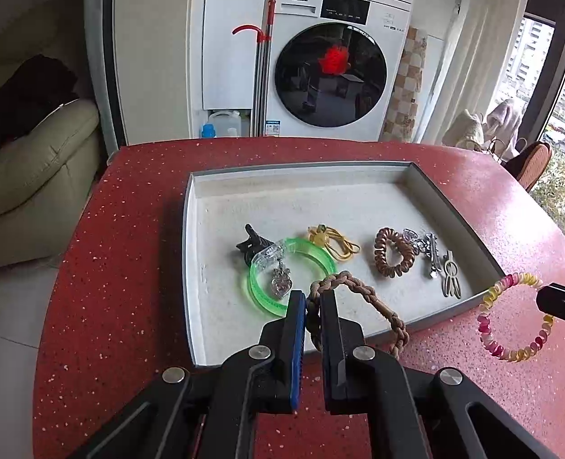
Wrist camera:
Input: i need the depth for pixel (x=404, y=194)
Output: 348 millimetres
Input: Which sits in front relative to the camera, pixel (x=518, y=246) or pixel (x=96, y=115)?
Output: pixel (x=518, y=246)
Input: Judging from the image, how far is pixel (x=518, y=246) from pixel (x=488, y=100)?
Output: 907 millimetres
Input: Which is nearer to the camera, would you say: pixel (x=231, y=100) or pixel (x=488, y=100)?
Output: pixel (x=488, y=100)
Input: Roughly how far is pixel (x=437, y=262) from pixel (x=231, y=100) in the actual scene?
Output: 1144 millimetres
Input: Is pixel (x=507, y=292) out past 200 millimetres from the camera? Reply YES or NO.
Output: YES
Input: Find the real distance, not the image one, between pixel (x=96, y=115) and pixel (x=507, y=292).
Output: 1181 millimetres
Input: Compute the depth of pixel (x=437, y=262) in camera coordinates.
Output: 256 millimetres
